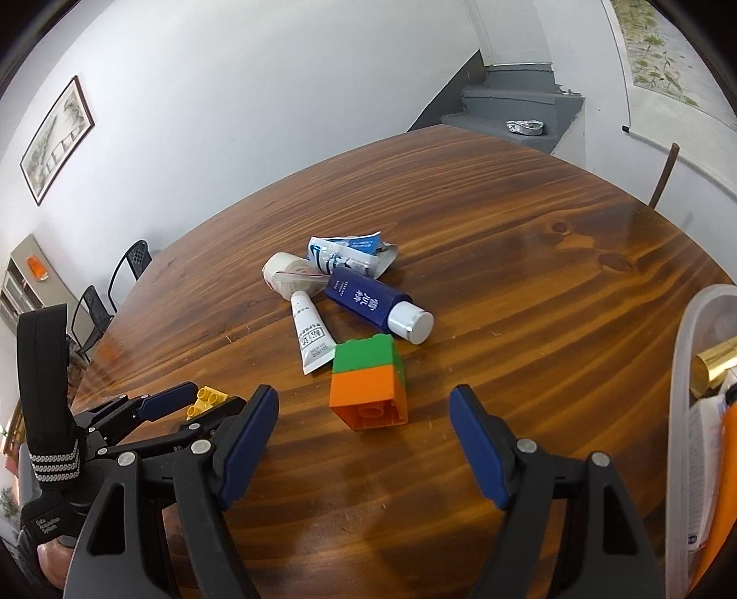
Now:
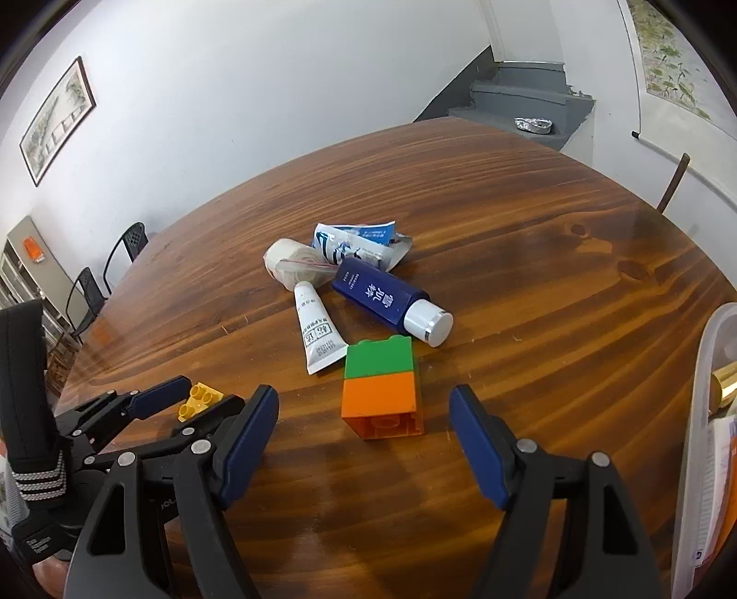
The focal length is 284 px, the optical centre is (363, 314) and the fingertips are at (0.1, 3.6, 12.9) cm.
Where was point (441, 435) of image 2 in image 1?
[423, 424]
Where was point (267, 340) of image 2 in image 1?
[266, 346]
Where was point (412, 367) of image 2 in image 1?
[392, 360]
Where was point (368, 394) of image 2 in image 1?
[353, 386]
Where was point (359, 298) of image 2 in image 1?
[349, 303]
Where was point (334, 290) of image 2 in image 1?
[327, 297]
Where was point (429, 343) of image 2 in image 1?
[412, 341]
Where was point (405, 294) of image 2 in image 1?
[388, 297]
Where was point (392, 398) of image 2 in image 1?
[374, 388]
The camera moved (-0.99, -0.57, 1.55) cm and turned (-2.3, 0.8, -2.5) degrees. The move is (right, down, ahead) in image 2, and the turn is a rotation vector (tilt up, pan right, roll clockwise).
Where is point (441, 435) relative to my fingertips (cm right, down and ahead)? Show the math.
Same point in image 1: (423, 424)
Lens distortion: too large to triangulate
Depth: about 12.3 cm
Right of the camera: about 3.7 cm
Down from the camera: about 5.8 cm
Offset = (right, down, depth) - fingertips = (3.7, 5.8, 12.3) - (0.1, 3.6, 12.9) = (3.6, 2.2, -0.6) cm
Between the fingers? no
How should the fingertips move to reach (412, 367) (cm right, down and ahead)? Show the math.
Same point in image 1: (392, 360)
Lens distortion: small
With the camera's turn undone = (392, 360) rotated by (2.3, -0.8, 2.5) degrees = (386, 349)
Disparity in x = 386 - 412 = -26 px
Pixels from centre = 386 - 363 = 23 px
Depth = (focal length * move right - pixels from centre * move ahead) / disparity = (284 * (-0.99) - 23 * 1.55) / (-26) = (-281.16 - 35.65) / (-26) = -316.81 / (-26) = 12.2 cm
Right of the camera = (x - centre x) * depth / focal length = (412 - 363) * 12.2 / 284 = 2.1 cm
Down from the camera = (y - centre y) * depth / focal length = (367 - 314) * 12.2 / 284 = 2.3 cm
Offset = (right, down, depth) - fingertips = (2.1, 2.3, 12.2) - (0.1, 3.6, 12.9) = (2.0, -1.3, -0.7) cm
Between the fingers? maybe
